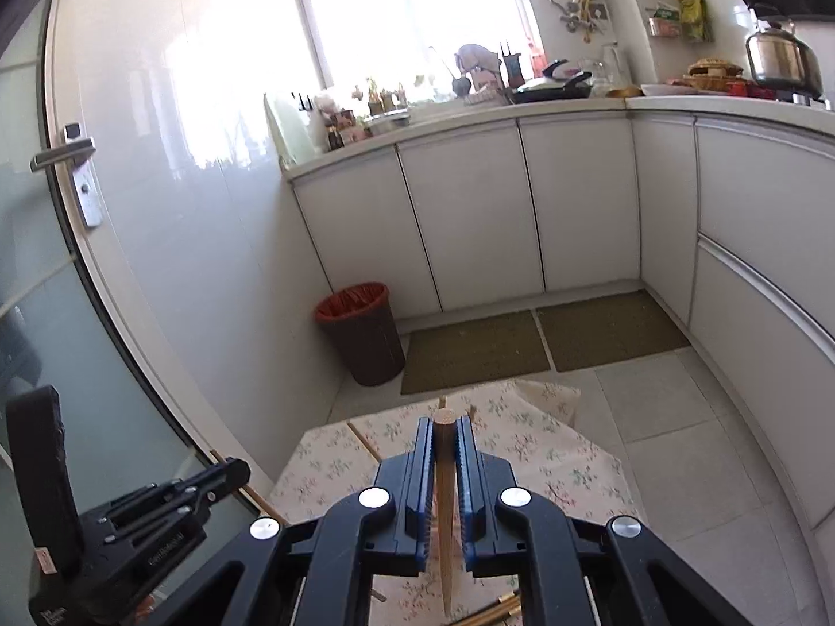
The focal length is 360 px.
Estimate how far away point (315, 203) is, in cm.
113.3
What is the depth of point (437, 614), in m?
0.361
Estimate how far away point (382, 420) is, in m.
0.687
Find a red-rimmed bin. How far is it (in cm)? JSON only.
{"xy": [357, 319], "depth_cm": 106.7}
